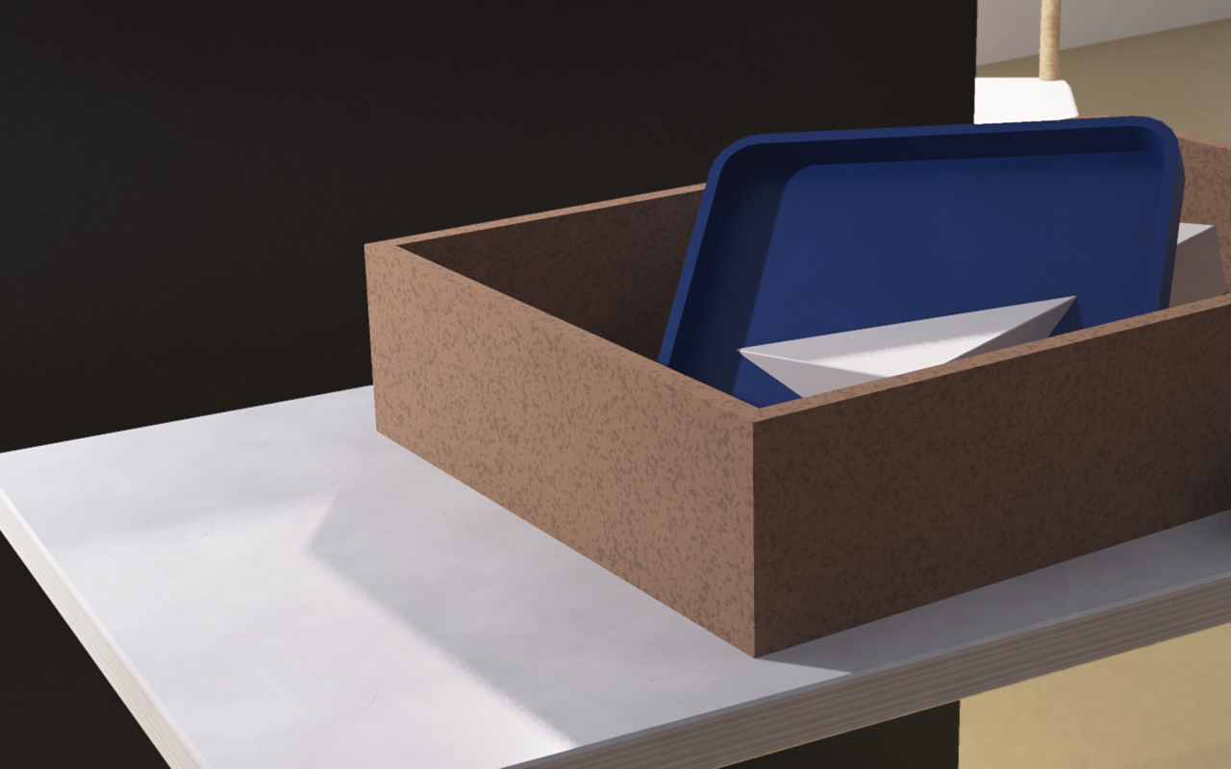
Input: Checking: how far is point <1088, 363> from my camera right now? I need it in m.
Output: 1.14 m
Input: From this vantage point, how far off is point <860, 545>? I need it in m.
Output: 1.09 m
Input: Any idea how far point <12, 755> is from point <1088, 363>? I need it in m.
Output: 0.95 m
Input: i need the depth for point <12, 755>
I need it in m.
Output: 1.71 m
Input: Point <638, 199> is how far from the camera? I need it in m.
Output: 1.44 m
